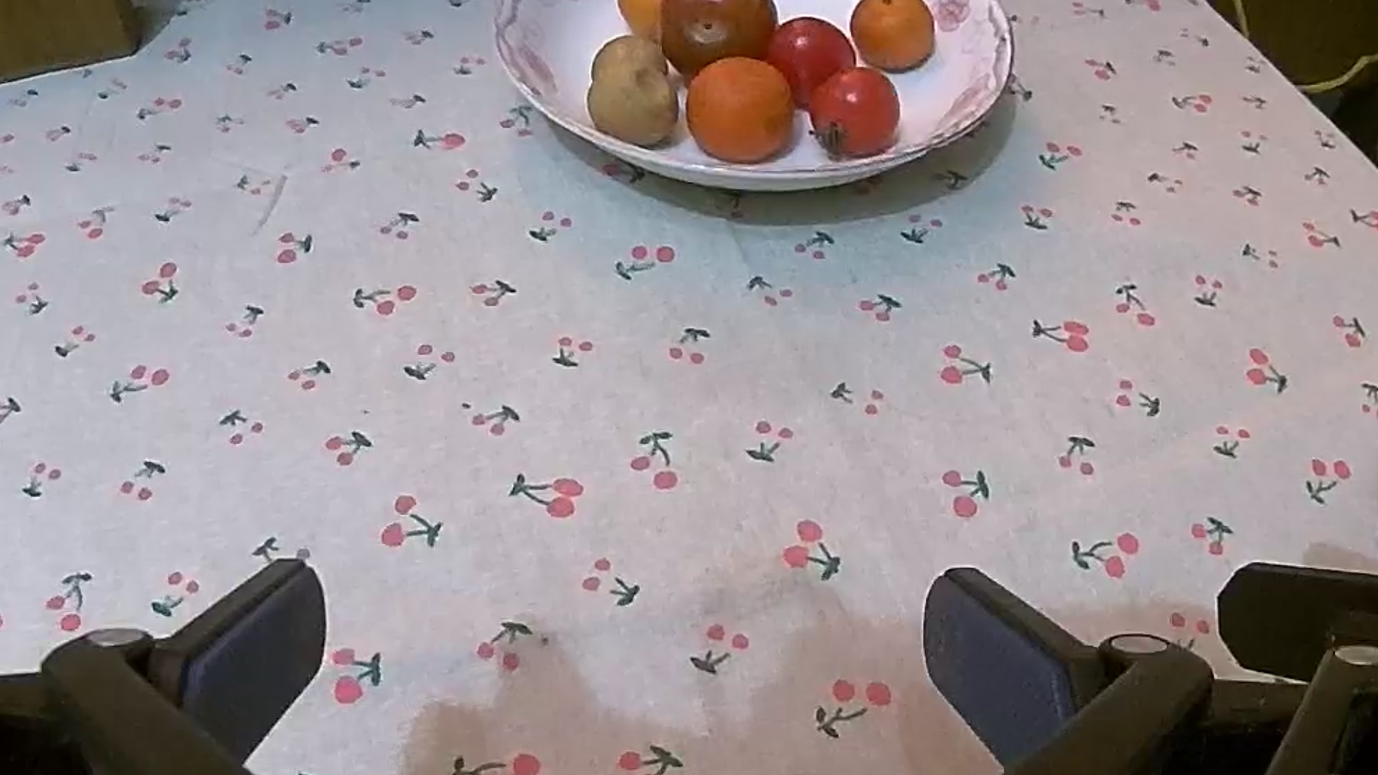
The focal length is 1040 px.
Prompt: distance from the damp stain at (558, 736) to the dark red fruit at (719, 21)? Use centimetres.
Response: Estimated: 23.3 centimetres.

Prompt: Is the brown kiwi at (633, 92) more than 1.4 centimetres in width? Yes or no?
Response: yes

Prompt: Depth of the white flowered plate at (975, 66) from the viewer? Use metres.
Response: 0.346 metres or so.

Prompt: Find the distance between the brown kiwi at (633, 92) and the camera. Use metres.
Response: Looks like 0.325 metres.

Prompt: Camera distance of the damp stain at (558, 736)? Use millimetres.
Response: Roughly 218 millimetres from the viewpoint.

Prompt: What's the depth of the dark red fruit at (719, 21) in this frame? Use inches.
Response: Looks like 13.3 inches.

